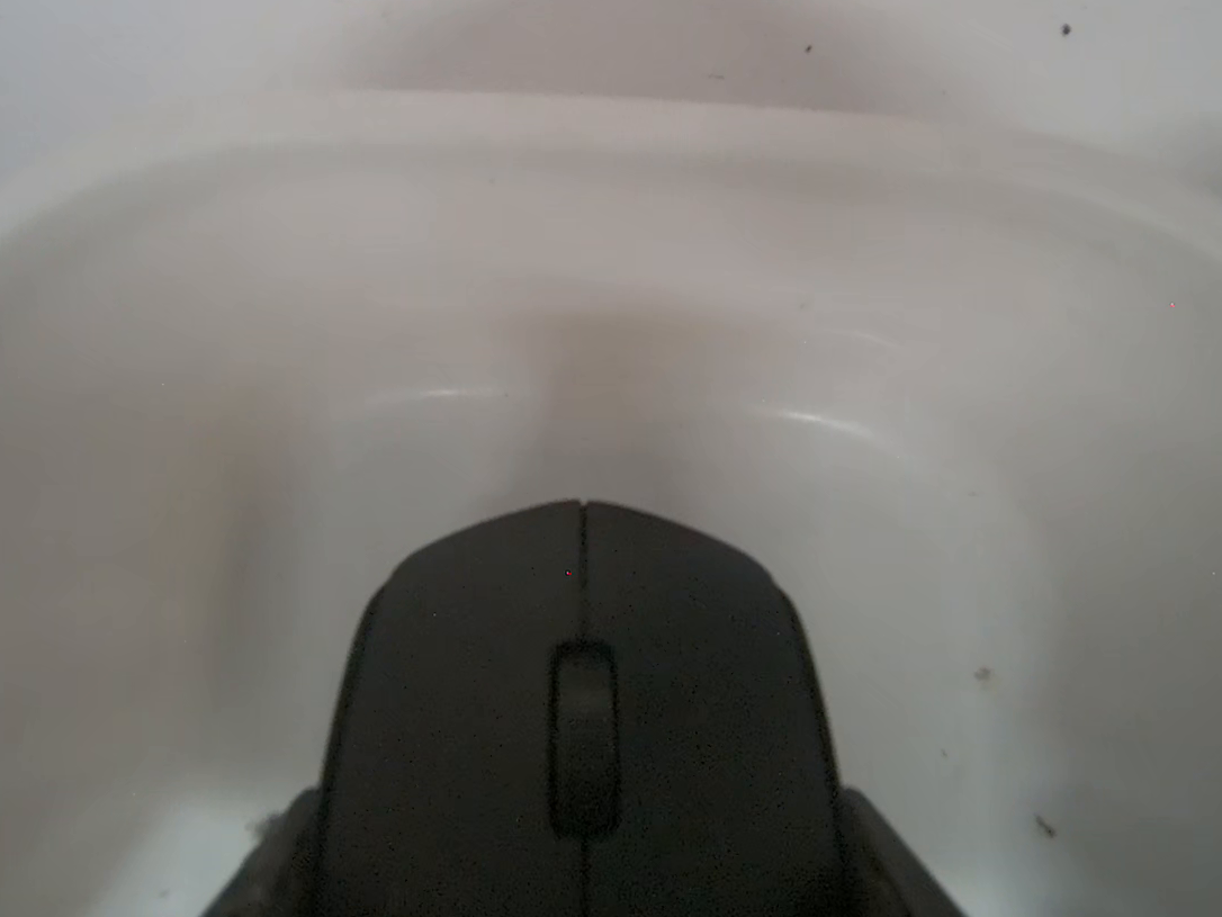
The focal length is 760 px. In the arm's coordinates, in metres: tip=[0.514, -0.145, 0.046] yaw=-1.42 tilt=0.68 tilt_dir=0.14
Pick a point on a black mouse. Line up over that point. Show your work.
Black mouse: at (583, 672)
Going straight down, the gripper lands at: (575, 824)
Offset right in the picture ≈ 0.001 m
Offset up in the picture ≈ 0.019 m
Picture right, in the arm's axes = (cos(yaw), sin(yaw)) = (cos(-1.42), sin(-1.42)) = (0.150, -0.989)
Picture up, in the arm's axes = (-sin(yaw), cos(yaw)) = (0.989, 0.150)
Move = offset right × picture right + offset up × picture up = 0.001 × (0.150, -0.989) + 0.019 × (0.989, 0.150) = (0.019, 0.002) m
Target = tip + move = (0.514, -0.145) + (0.019, 0.002) = (0.533, -0.143) m
Length of the move = √(0.019² + 0.002²) = 0.019 m
Lined up to begin with (within 0.02 m)? 0.019 < 0.02, so yes
